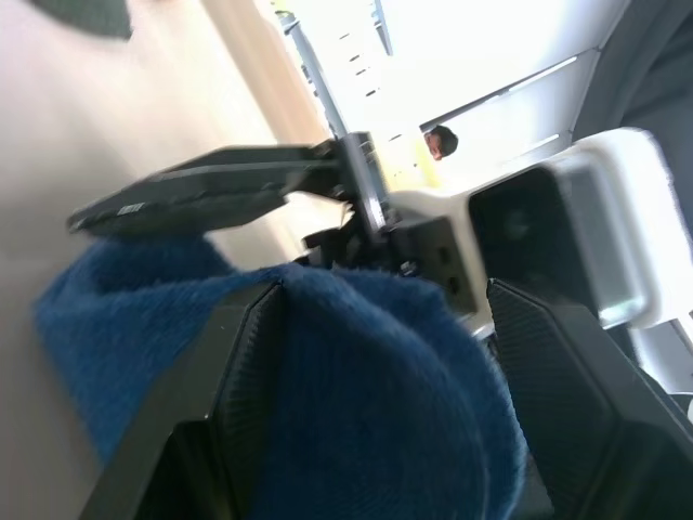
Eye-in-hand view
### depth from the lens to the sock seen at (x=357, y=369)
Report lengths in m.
about 0.092 meters

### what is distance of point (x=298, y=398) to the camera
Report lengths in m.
about 0.094 meters

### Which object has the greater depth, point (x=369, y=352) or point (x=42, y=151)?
point (x=42, y=151)

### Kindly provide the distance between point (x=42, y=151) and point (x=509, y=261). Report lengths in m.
about 0.126 meters

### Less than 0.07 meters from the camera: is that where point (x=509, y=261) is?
no

